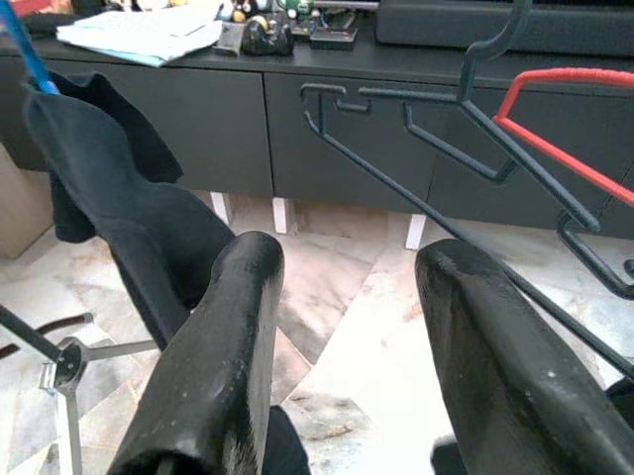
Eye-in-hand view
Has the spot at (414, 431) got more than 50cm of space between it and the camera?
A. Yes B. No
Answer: A. Yes
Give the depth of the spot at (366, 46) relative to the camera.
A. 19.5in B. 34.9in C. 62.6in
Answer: B. 34.9in
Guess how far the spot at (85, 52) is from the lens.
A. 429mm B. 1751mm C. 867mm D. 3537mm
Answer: C. 867mm
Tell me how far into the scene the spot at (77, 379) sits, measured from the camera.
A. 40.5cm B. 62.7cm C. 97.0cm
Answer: B. 62.7cm
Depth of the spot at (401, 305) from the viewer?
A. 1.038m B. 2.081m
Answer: A. 1.038m
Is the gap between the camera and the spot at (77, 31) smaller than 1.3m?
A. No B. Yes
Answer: B. Yes
